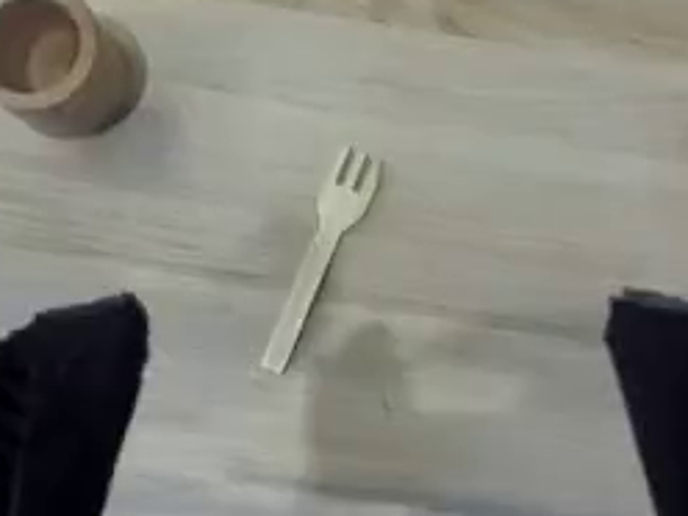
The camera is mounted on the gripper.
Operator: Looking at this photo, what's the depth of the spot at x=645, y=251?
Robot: 18.7 inches.
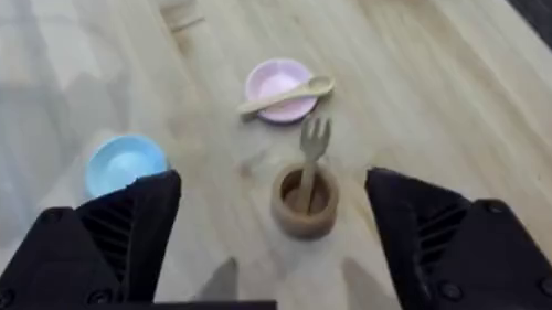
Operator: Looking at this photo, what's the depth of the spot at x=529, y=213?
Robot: 16.2 inches.
